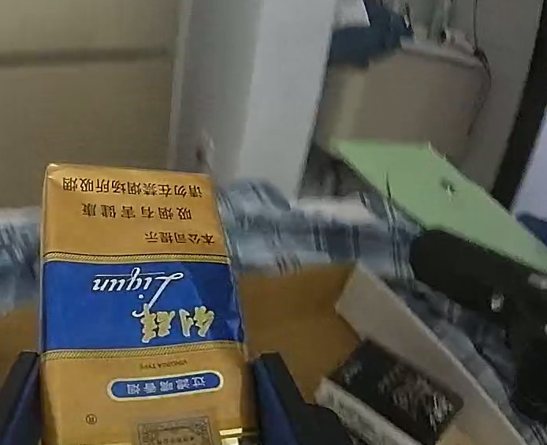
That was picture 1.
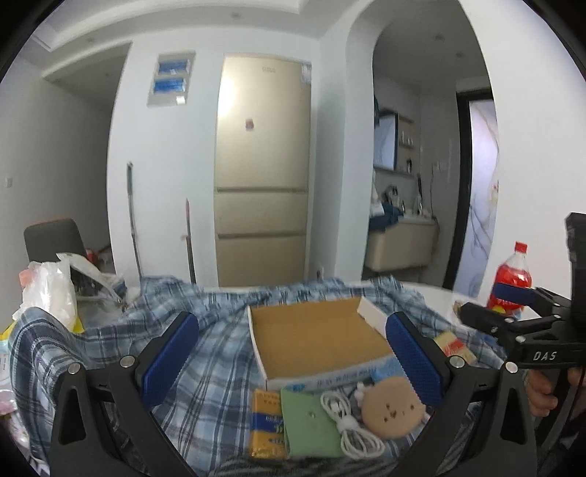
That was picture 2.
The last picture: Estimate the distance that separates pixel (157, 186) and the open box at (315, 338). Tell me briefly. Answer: 1590 mm
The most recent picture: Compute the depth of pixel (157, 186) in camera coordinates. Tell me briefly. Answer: The depth is 1408 mm.
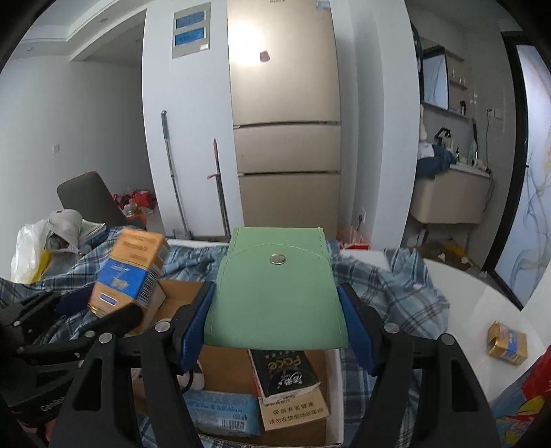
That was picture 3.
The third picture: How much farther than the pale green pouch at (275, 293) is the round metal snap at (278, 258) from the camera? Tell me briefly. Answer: About 21 mm further away.
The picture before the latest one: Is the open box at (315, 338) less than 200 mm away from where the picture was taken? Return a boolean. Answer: False
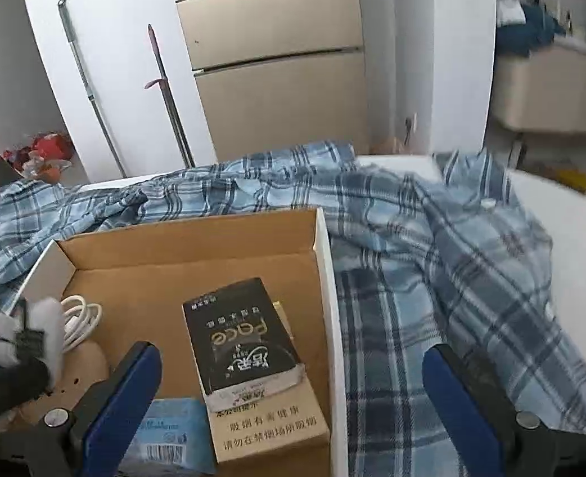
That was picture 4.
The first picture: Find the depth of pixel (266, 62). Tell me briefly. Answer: Pixel (266, 62) sits about 1267 mm away.
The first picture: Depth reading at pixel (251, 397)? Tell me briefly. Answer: 110 mm.
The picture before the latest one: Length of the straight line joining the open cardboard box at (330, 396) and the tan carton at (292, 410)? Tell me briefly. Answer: About 38 mm, straight-line.
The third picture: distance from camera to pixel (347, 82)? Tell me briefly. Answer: It's about 1182 mm away.
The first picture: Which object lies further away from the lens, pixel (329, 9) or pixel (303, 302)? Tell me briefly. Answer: Pixel (329, 9) is further away.
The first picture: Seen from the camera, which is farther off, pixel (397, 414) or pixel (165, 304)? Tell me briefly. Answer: Pixel (397, 414) sits farther back.
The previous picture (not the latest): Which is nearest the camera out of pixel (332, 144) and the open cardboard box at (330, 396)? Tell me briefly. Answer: That's the open cardboard box at (330, 396).
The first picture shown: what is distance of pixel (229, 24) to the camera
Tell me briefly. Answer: Estimated at 1329 mm.
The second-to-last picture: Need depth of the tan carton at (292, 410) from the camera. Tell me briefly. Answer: Roughly 130 mm.
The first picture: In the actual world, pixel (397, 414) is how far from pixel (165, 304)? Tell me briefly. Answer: Best guess: 135 mm.
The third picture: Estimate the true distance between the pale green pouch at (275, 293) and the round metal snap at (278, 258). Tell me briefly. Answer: I get 27 mm.
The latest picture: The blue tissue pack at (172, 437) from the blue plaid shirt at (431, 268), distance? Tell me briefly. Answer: I'd say 186 mm.
